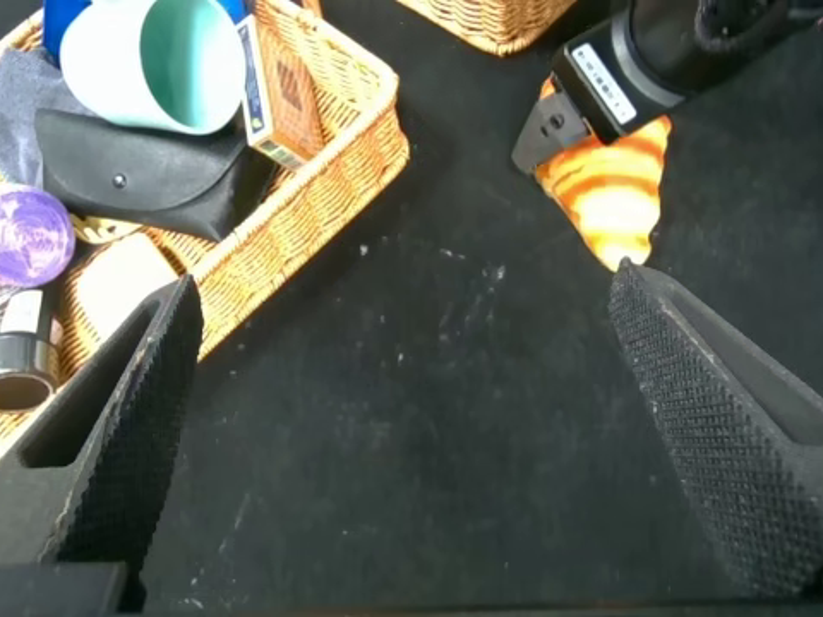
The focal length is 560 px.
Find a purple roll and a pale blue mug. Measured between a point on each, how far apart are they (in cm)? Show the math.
Purple roll: pixel (26, 247), depth ≈ 34.8 cm
Pale blue mug: pixel (179, 43), depth ≈ 35.1 cm
Offset across the image ≈ 16.2 cm
Depth offset = 35.1 − 34.8 = 0.3 cm
Total distance = √(offset across the image² + depth offset²) = √(16.2² + 0.3²) = 16.2 cm
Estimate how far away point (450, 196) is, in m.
0.373
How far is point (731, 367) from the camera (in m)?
0.087
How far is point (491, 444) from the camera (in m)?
0.301
